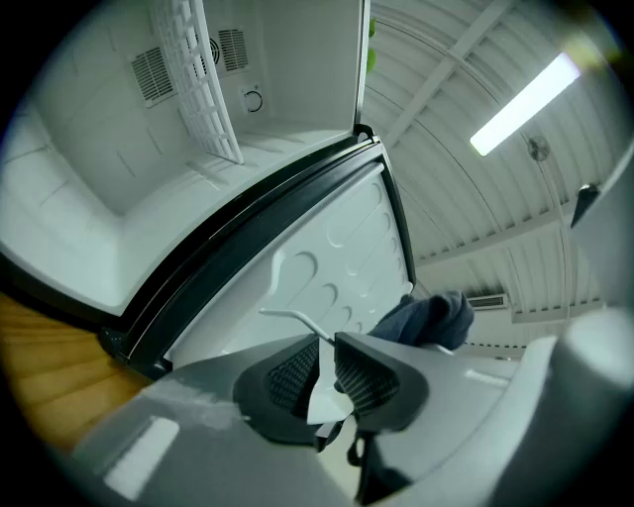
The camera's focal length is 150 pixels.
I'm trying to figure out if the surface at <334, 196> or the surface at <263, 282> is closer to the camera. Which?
surface at <263, 282>
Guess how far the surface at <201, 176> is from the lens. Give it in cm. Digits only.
14.7
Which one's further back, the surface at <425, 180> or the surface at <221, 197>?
surface at <425, 180>
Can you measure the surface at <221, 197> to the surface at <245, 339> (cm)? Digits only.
15.4
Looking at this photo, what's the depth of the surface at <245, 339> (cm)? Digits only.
14.4
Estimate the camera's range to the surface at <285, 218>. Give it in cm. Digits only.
14.1
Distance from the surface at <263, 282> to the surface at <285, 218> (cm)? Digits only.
6.8
